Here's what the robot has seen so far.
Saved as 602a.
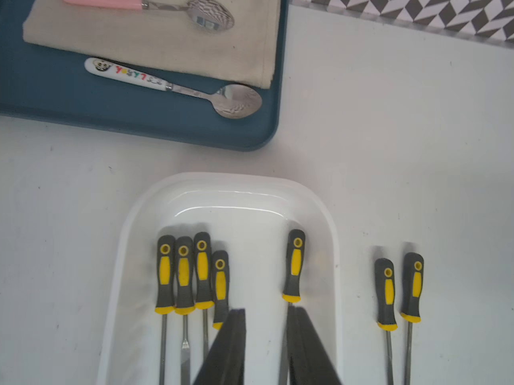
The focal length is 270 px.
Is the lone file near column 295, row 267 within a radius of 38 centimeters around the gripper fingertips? yes
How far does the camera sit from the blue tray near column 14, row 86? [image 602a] 28.2 centimeters
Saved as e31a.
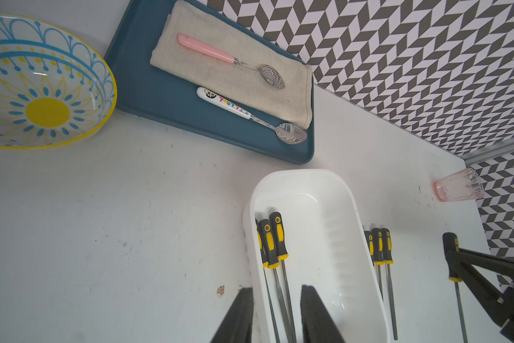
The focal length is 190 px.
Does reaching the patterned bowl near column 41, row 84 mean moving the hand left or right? left
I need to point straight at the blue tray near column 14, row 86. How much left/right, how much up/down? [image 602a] left: 24.6 centimeters and up: 2.6 centimeters
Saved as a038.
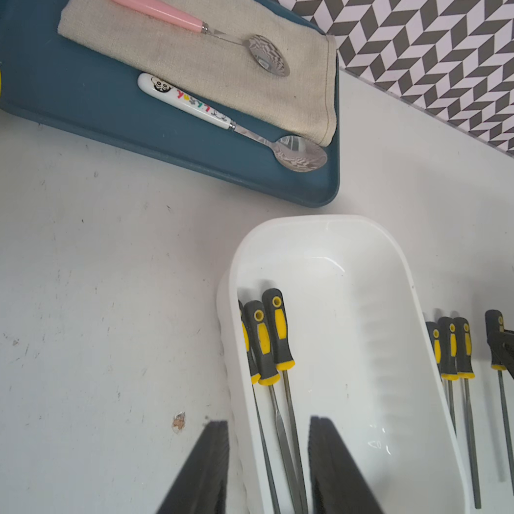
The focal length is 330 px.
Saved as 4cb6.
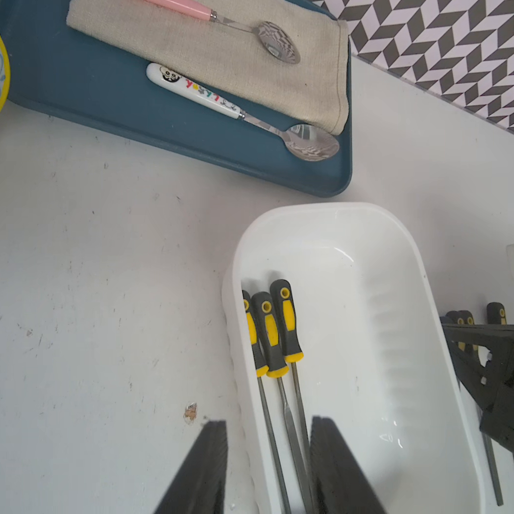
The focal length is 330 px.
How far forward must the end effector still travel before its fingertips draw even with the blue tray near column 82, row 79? 24.1 centimeters
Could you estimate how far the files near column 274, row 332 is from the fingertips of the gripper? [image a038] 17.8 centimeters
